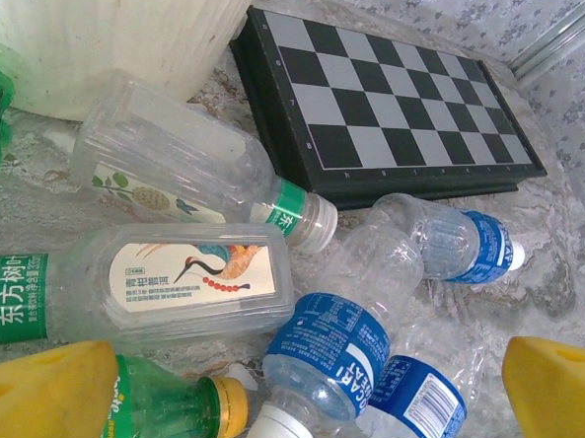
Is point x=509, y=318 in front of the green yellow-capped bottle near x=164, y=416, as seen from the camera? No.
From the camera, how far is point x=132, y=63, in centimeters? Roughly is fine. The depth is 22 centimetres.
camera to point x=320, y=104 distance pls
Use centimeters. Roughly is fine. 31 centimetres or so.
